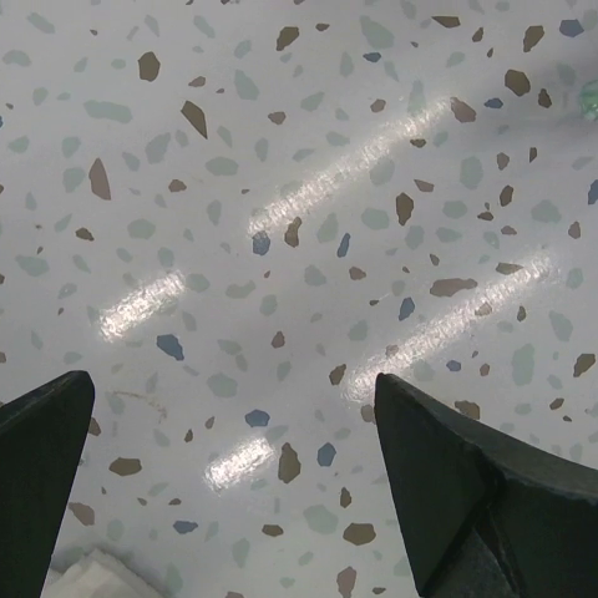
1. what sideways move puts the gripper in line with the white cloth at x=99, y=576? Round it.
Left: 9 cm
2. How far does the white cloth lie from the point of view of this shot? Round it.
30 cm
